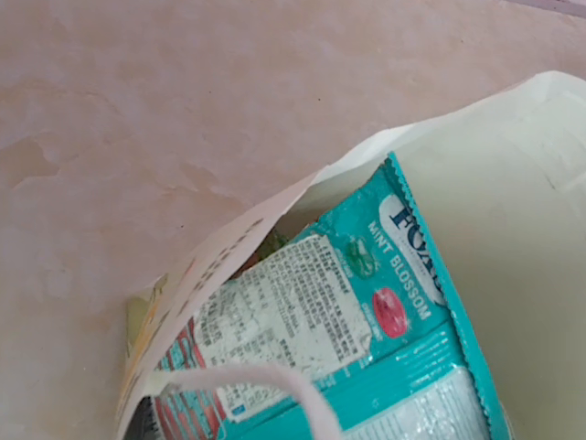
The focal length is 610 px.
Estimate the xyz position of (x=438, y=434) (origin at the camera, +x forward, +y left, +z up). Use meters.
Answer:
(0.219, -0.052, -0.069)

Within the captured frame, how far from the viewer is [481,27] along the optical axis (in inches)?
24.10

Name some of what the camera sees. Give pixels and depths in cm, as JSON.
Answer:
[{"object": "teal-white snack", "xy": [328, 359], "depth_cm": 22.3}]

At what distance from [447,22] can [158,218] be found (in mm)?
349

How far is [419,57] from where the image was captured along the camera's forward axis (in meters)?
0.565

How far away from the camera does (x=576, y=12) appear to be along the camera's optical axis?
0.690m

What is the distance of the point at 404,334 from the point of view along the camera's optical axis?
0.220m

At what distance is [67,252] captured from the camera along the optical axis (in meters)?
0.411

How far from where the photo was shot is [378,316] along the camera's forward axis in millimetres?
222

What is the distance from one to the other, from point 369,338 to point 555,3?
60.8 cm

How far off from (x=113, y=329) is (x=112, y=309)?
1.2 cm

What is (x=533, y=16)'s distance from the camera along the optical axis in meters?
0.649

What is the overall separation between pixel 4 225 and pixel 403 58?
1.147ft

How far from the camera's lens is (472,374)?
0.216 m

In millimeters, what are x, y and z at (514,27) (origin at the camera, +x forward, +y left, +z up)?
(632, -244, 197)
